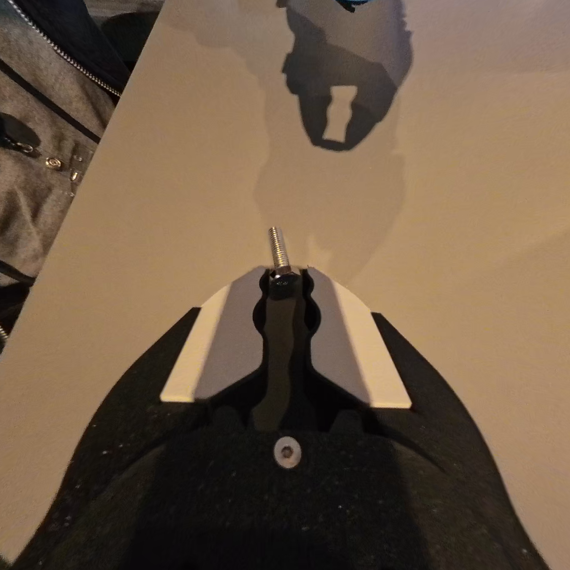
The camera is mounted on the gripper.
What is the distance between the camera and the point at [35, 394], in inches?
It's 5.7 inches away.
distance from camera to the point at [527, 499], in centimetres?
11.9 centimetres, roughly.
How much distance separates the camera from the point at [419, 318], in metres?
Its depth is about 0.145 metres.
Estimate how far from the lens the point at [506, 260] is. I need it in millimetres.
Maybe 152 millimetres.
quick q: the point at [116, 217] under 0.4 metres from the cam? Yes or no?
yes
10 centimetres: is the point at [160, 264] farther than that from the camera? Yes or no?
yes
